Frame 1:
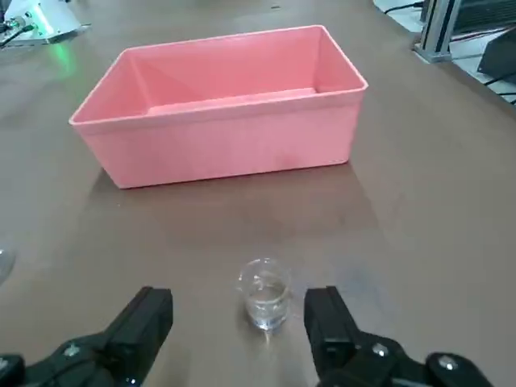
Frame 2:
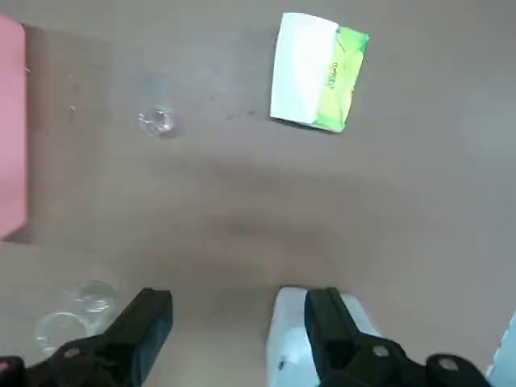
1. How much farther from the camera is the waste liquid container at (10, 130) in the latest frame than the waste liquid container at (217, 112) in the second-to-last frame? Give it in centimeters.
9.8
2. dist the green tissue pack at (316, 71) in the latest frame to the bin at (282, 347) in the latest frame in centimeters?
37.7
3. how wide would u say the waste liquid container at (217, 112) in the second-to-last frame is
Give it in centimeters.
30.8
